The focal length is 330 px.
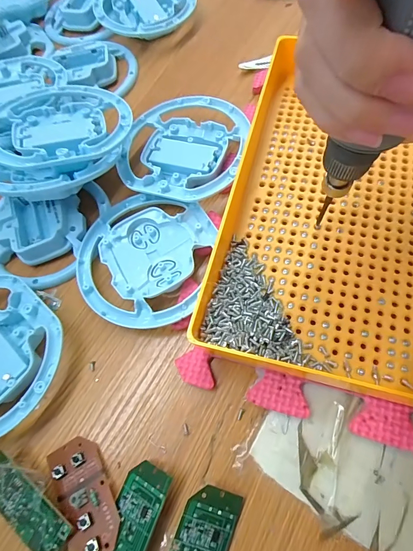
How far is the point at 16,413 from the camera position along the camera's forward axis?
18.9 cm

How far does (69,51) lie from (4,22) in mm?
104

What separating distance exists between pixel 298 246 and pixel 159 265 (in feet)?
0.309

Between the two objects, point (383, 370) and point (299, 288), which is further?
point (299, 288)

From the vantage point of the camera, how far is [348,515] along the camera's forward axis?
166 mm

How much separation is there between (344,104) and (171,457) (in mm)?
191

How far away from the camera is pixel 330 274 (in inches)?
7.86

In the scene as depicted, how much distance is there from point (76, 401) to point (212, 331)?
0.339 feet

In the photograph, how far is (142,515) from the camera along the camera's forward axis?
16.8 centimetres

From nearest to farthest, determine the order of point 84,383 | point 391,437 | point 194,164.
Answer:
point 391,437, point 84,383, point 194,164

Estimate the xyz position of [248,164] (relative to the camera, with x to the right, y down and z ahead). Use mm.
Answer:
(30, -79, 233)

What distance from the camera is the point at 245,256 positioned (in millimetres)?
210

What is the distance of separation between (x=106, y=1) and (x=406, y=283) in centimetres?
39.7

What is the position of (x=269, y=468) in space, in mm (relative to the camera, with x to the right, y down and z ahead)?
(34, 105, 179)

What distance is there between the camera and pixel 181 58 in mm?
326

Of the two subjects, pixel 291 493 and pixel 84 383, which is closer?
pixel 291 493

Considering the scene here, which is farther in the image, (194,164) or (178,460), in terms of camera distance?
(194,164)

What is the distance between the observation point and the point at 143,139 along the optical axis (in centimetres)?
29.0

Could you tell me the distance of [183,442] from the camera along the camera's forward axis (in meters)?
0.191

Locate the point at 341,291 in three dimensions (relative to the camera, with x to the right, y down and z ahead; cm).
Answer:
(8.0, 0.9, 19.5)

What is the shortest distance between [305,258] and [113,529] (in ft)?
0.605

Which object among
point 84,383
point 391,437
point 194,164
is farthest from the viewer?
point 194,164

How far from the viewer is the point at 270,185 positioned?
0.232 m
